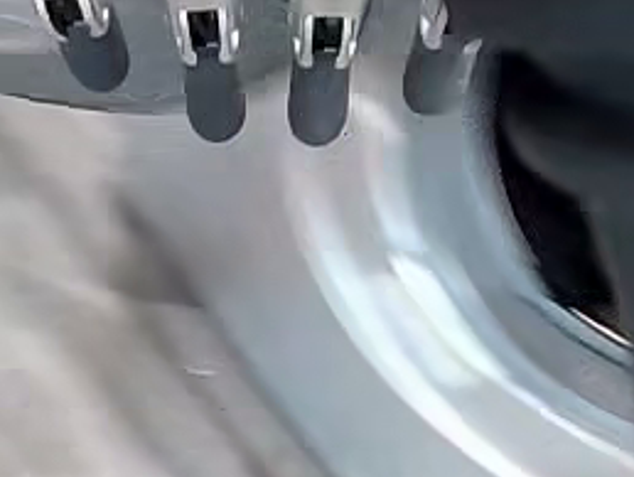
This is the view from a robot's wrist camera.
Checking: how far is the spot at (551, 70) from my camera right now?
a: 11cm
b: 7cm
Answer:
b: 7cm
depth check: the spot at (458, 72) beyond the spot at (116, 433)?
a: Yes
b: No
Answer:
b: No
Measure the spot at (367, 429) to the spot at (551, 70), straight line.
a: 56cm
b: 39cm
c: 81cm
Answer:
a: 56cm
